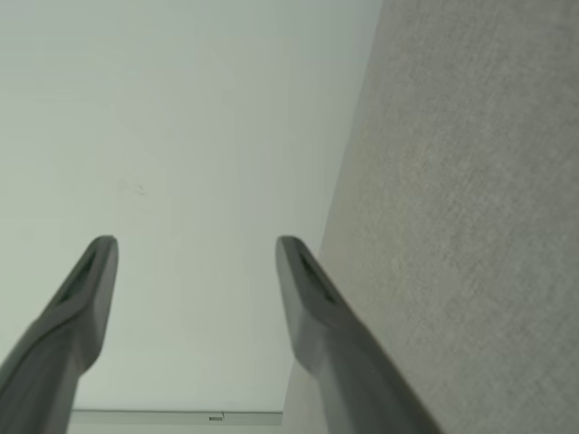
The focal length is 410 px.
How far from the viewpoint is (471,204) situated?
0.228m

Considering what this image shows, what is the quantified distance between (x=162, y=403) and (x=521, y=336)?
3.201 ft

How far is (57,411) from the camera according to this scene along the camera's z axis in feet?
0.204

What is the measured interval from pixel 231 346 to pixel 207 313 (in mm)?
121

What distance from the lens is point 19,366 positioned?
0.202 feet

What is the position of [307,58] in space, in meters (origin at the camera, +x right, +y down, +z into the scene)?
(0.022, -0.206, 0.550)

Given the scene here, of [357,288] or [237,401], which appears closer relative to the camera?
[357,288]

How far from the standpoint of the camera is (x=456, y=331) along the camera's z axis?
237 mm

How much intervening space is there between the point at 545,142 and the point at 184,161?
0.495 m

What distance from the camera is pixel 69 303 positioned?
7.6 centimetres

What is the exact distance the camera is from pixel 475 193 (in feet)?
0.743

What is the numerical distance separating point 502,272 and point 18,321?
87.0 cm

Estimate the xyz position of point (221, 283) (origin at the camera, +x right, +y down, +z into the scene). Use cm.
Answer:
(-12.9, 12.6, 76.5)

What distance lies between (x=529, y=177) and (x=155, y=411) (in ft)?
3.425

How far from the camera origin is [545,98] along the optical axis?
0.188 meters

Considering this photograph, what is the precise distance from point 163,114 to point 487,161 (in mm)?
450

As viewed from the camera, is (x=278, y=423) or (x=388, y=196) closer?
(x=388, y=196)

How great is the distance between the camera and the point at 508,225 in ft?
0.672

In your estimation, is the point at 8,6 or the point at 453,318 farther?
the point at 8,6

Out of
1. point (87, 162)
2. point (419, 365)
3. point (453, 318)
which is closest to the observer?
point (453, 318)

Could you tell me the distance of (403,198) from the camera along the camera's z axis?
295 millimetres

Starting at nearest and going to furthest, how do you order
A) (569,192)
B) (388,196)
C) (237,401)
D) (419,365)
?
(569,192) → (419,365) → (388,196) → (237,401)

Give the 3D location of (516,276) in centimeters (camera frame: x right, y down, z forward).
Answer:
(9.6, 2.6, 19.9)
